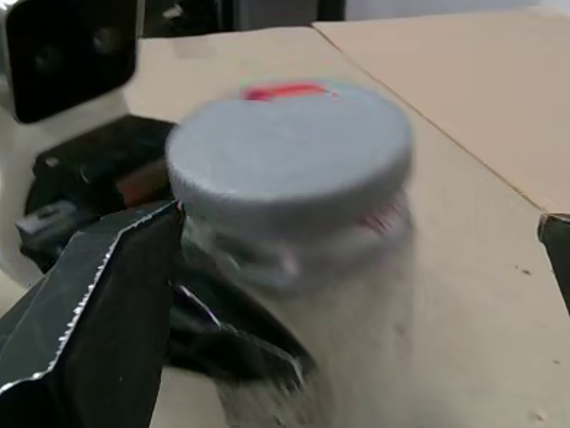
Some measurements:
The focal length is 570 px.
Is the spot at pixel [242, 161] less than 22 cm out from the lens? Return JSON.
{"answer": true}
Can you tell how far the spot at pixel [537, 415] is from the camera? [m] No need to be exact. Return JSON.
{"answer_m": 0.24}
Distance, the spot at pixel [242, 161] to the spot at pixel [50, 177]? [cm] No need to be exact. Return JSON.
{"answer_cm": 9}
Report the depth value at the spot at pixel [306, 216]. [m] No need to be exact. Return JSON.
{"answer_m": 0.10}
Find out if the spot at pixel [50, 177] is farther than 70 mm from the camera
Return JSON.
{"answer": true}
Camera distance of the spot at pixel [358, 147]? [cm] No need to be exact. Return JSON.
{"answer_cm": 10}
